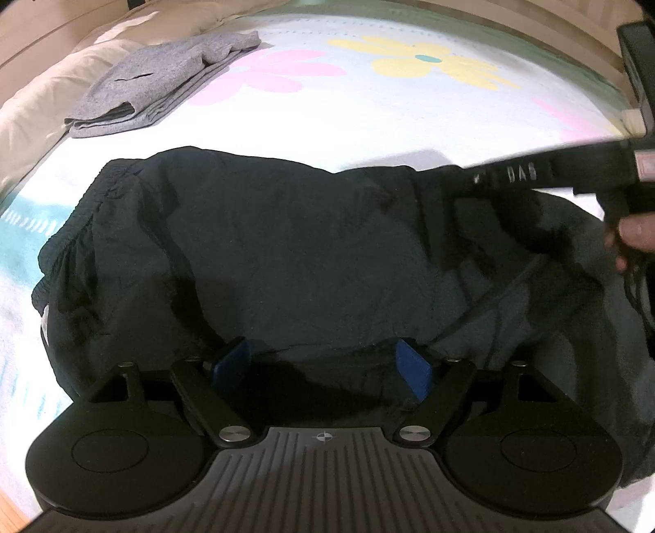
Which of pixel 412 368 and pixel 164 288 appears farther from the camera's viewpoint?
pixel 164 288

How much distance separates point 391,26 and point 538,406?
802mm

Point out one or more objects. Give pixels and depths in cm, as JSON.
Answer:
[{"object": "bed", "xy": [369, 123], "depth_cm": 27.3}, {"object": "folded grey garment", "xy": [164, 86], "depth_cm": 29.1}]

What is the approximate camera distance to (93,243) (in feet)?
0.538

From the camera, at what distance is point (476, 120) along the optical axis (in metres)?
0.297

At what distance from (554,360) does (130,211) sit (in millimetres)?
276

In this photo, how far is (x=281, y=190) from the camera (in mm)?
180

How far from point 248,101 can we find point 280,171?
18.6 centimetres

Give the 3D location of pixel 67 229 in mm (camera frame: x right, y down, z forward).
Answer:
(-200, -35, 168)

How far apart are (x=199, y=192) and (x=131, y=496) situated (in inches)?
7.29

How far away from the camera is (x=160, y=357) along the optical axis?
13.1cm

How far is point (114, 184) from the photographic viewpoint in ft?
0.624

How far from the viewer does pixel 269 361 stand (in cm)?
14.0

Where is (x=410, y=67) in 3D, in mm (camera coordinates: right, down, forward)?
(128, -321, 379)

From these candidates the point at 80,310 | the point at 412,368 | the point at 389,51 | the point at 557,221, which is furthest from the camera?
the point at 389,51

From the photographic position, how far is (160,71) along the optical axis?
0.998ft

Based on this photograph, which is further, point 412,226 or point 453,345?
point 412,226

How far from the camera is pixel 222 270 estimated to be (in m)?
0.159
